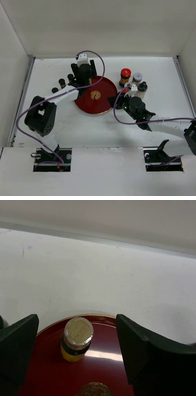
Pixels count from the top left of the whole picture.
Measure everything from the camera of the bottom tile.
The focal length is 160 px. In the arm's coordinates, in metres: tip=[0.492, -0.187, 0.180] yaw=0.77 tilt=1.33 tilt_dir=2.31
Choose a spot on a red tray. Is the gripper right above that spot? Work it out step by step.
Red tray: pixel (48, 364)
Where the gripper would land: (75, 320)
Gap right in the picture ≈ -0.031 m
Gap up in the picture ≈ -0.030 m
Picture right, in the arm's axes = (cos(yaw), sin(yaw)) = (cos(0.77), sin(0.77)) = (0.718, 0.696)
Picture up, in the arm's axes = (-sin(yaw), cos(yaw)) = (-0.696, 0.718)
Move = gap right × picture right + gap up × picture up = -0.031 × (0.718, 0.696) + (-0.030) × (-0.696, 0.718) = (-0.001, -0.043) m
Goal = tip + move = (0.492, -0.187) + (-0.001, -0.043) = (0.491, -0.230) m
Distance to move = √((-0.001)² + (-0.043)²) = 0.043 m
Lined up (within 0.02 m)? 0.043 ≥ 0.02, so no
